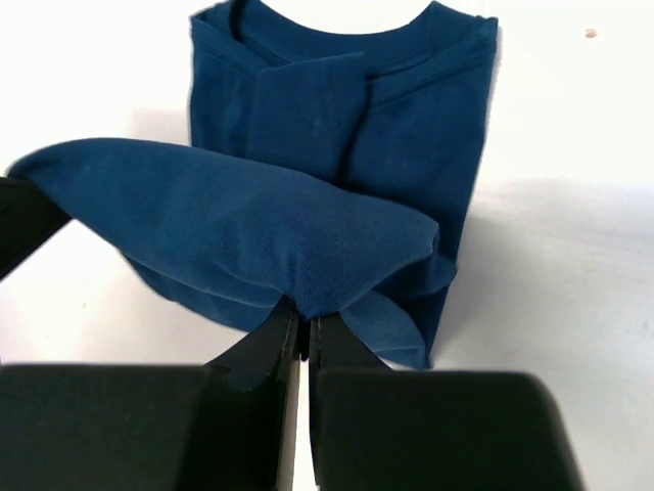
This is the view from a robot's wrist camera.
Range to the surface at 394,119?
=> 9.5 inches
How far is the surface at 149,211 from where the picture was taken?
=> 6.9 inches
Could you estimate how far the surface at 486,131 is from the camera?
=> 8.8 inches
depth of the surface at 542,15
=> 7.9 inches
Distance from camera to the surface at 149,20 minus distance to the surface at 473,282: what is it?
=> 3.0 inches
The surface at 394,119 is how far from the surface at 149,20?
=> 9.0 inches
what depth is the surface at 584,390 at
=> 9.1 inches
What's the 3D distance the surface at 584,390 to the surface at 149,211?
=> 10.0 inches
